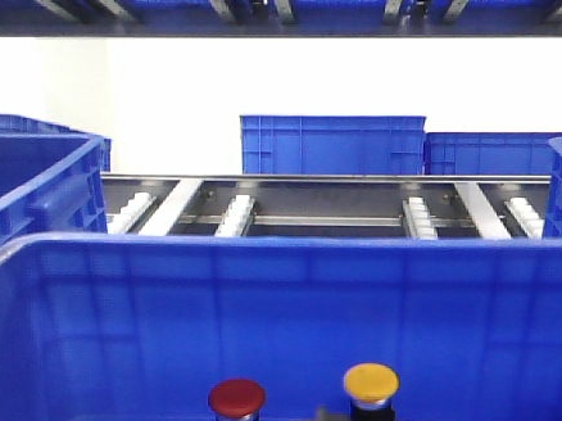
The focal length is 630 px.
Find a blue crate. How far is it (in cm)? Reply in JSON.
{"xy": [281, 144], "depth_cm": 150.4}
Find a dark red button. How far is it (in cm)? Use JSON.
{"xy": [236, 398], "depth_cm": 43.1}
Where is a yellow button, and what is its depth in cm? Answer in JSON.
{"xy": [367, 381], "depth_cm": 44.1}
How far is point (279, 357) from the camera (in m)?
0.495
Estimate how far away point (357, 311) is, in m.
0.474
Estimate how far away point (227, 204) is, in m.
1.142
